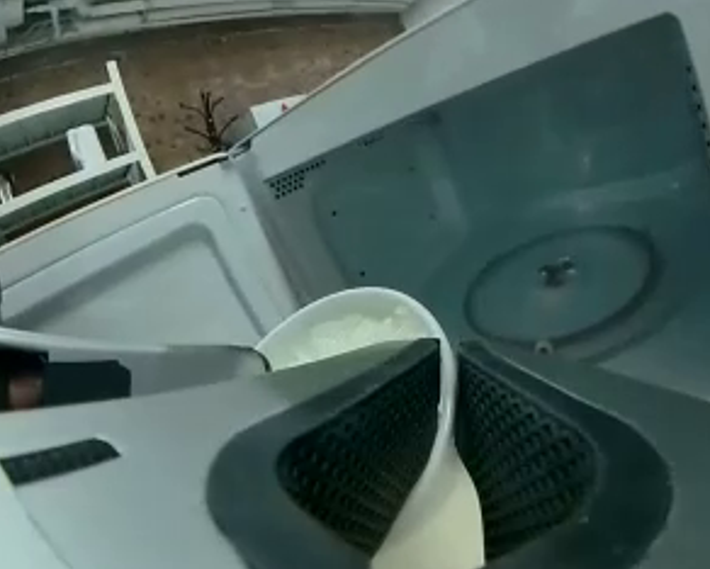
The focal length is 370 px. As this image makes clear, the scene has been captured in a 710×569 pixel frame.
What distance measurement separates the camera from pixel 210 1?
227.0cm

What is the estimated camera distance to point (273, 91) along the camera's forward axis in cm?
307.3

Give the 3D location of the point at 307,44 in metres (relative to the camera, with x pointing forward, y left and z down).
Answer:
(3.261, 0.602, -2.363)

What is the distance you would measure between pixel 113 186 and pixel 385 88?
2726 millimetres

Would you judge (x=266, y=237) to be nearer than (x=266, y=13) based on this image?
Yes

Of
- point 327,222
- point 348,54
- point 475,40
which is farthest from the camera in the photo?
point 348,54

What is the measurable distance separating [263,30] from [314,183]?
11.749 feet

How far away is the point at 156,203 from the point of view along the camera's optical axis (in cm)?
24.8

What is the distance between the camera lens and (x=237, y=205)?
275 mm

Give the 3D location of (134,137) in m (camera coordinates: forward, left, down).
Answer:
(1.895, 1.271, -0.726)

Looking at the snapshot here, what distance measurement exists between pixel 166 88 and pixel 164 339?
9.865 ft

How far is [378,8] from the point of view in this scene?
3.634 metres

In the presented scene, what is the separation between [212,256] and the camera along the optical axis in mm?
273

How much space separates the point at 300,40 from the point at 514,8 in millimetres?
3920

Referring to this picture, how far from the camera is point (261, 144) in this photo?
25.9 cm

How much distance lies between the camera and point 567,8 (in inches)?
3.32

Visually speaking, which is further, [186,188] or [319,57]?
[319,57]
